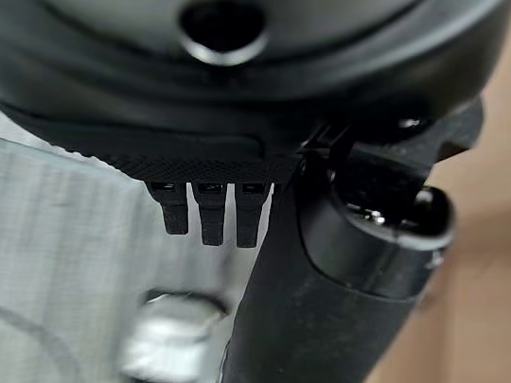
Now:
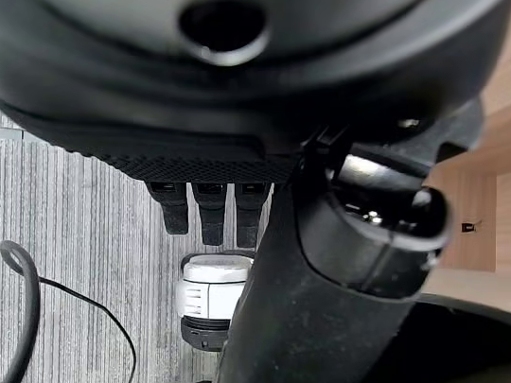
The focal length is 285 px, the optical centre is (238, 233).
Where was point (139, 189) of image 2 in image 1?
[112, 214]
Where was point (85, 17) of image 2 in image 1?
on the gripper
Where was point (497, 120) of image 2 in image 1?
hidden
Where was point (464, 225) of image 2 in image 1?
hidden
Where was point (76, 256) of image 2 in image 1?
[31, 274]
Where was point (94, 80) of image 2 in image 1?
on the gripper
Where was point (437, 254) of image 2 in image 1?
on the gripper
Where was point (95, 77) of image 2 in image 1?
on the gripper
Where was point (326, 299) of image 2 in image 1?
on the gripper
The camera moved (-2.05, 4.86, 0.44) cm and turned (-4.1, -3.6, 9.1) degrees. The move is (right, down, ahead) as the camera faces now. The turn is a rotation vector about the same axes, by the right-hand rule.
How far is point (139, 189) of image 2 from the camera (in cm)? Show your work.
In image 1: (112, 214)
Lens distortion: small
Without the rotation = (112, 214) rotated by (4.1, 3.6, -9.1) degrees = (129, 213)
Parallax in y = 213 − 189 = 24 px
Pixels from centre = 213 − 233 = -20 px
Depth = (focal length × move down − pixels from centre × move ahead) ÷ parallax = (285 × 4.86 − (-20) × 0.44) ÷ 24 = (1385.1 − (-8.8)) ÷ 24 = 1393.9 ÷ 24 = 58.1 cm
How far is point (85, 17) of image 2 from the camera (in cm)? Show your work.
In image 1: it moves with the camera, so can't triangulate
Estimated depth ≈ 4.2 cm
